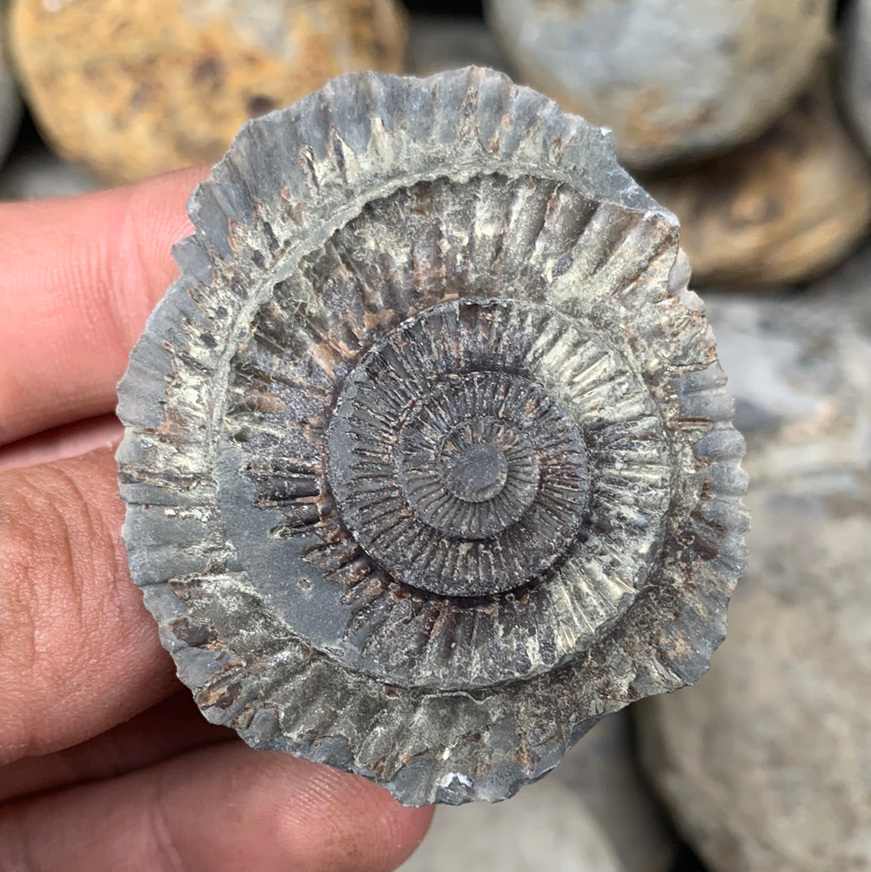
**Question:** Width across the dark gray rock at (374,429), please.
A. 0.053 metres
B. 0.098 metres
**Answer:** A

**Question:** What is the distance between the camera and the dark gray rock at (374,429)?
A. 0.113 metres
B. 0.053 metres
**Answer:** A

